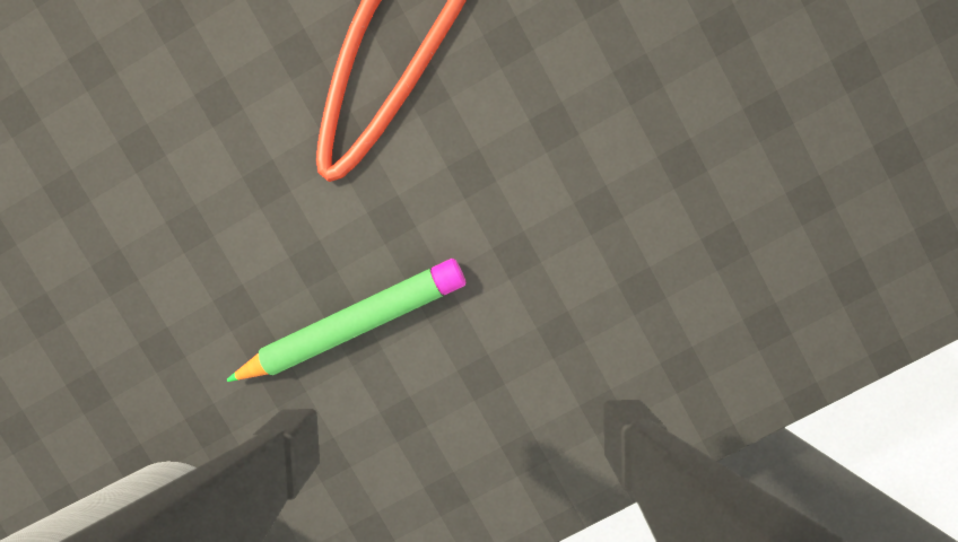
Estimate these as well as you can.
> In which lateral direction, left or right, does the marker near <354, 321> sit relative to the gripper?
left
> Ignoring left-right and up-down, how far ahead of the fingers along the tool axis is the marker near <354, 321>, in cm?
7.9 centimeters
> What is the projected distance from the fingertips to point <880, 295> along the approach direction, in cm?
8.8 centimeters
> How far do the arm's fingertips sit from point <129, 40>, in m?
0.223 meters
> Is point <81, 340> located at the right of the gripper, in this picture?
no
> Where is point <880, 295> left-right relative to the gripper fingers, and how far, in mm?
right by 182 millimeters
